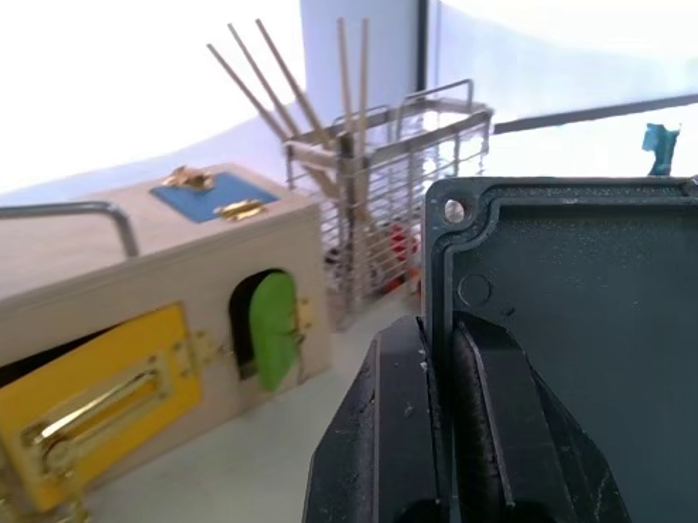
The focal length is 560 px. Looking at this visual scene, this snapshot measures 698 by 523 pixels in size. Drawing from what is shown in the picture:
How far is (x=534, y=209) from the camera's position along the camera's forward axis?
10.0cm

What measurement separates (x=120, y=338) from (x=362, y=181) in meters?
0.21

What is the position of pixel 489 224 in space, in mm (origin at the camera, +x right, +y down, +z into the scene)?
(23, -6, 92)

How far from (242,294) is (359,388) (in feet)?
0.96

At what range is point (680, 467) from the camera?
0.10 m

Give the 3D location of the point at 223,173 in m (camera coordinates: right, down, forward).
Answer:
(-0.094, -0.066, 0.434)

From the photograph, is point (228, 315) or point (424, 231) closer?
point (424, 231)

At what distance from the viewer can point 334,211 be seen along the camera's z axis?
0.45 m

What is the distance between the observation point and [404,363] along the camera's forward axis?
76 millimetres

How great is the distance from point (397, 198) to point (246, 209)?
15.3 cm

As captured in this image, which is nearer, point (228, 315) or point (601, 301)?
point (601, 301)

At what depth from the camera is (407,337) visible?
3.39 inches

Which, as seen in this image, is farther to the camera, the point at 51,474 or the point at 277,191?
the point at 277,191

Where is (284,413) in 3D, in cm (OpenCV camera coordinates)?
(-4.4, 10.6, 38.9)

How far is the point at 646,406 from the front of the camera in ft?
0.34

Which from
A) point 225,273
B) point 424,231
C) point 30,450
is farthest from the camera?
point 225,273

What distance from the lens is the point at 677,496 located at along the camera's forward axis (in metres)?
0.10

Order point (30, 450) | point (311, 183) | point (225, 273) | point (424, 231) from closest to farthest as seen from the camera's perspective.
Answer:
point (424, 231) → point (30, 450) → point (225, 273) → point (311, 183)

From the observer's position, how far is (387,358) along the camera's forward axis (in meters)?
0.08

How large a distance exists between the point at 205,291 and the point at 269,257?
4.6 cm

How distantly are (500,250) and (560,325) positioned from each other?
0.73 inches

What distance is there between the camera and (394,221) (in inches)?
19.07

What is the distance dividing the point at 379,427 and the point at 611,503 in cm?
2.6
